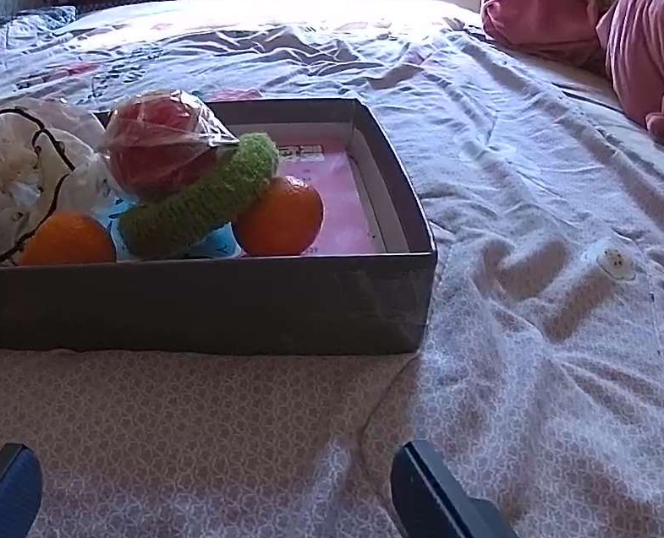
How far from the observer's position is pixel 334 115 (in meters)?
0.358

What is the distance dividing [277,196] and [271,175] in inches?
0.42

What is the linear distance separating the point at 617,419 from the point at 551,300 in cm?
7.7

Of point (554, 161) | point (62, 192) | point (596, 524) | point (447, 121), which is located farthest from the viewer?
point (447, 121)

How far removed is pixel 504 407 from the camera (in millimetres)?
156

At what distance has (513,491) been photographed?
129 millimetres

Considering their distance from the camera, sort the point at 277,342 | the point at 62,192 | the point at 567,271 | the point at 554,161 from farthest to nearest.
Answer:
the point at 554,161, the point at 567,271, the point at 62,192, the point at 277,342

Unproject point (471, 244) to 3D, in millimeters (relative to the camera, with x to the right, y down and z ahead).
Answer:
(67, -12, 242)

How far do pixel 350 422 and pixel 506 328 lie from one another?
0.082m

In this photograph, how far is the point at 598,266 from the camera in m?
0.234

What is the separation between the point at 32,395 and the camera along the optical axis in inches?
5.79

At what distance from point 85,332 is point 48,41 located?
893mm

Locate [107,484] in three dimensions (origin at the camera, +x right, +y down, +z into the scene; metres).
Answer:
(-0.061, 0.060, 0.126)

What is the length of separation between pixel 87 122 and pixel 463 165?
0.776 feet

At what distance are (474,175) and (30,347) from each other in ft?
0.905

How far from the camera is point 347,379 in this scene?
166mm

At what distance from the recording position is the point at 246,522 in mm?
121

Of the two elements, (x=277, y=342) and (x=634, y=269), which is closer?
(x=277, y=342)

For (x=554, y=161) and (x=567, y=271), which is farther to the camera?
(x=554, y=161)

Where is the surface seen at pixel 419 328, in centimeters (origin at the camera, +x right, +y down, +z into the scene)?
(3.1, 2.0, 17.9)

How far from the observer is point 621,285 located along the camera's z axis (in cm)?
22.8

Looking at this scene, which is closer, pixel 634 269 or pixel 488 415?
pixel 488 415

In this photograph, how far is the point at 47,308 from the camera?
0.534ft
